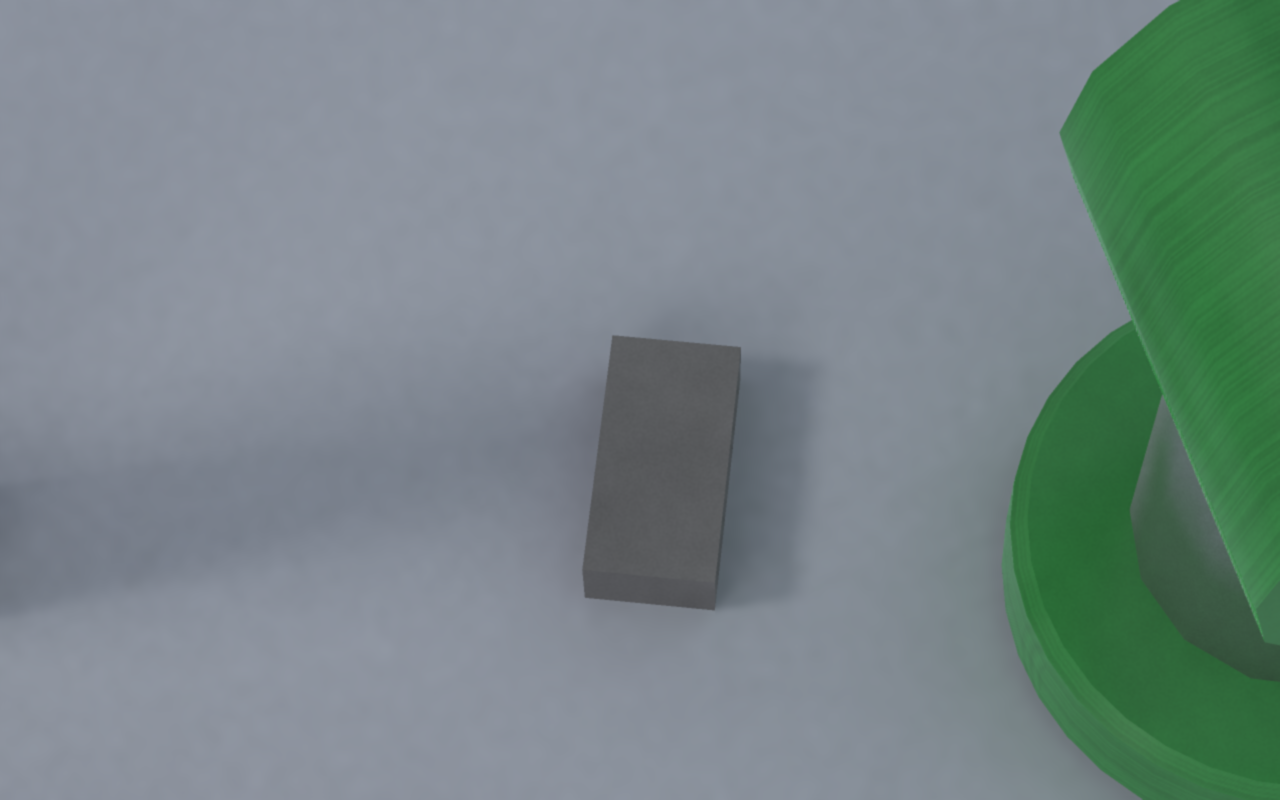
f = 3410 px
The longest measurement of the block is around three inches.
